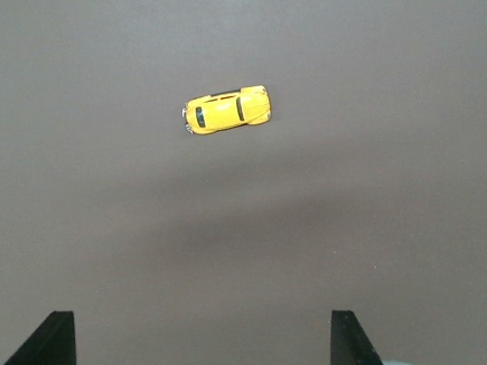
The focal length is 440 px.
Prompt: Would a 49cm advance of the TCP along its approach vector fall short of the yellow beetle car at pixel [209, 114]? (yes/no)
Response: No.

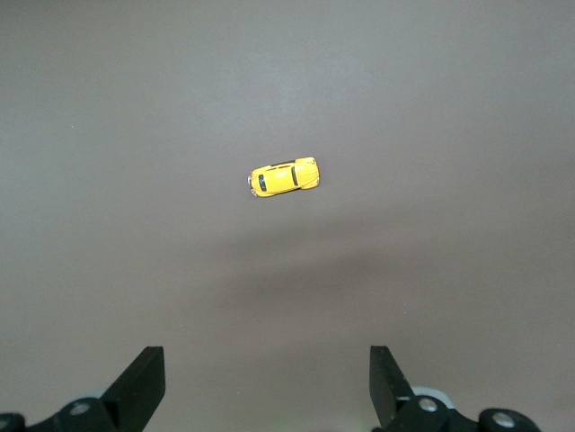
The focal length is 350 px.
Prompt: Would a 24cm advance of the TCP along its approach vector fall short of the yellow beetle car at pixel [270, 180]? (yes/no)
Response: Yes.

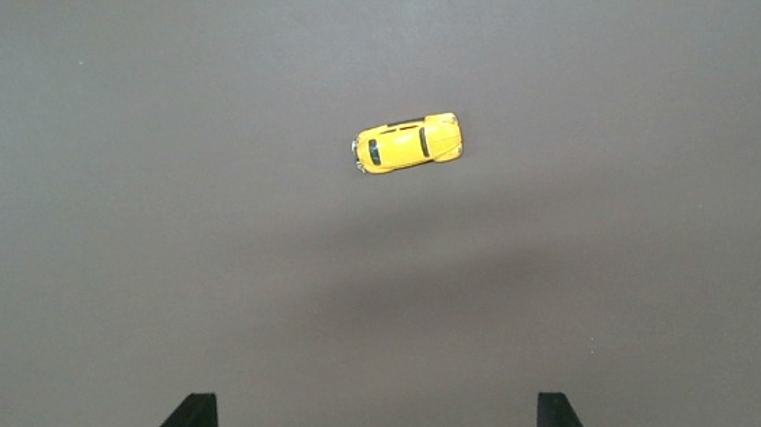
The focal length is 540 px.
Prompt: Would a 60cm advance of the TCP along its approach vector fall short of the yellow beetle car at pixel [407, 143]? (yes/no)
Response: No.

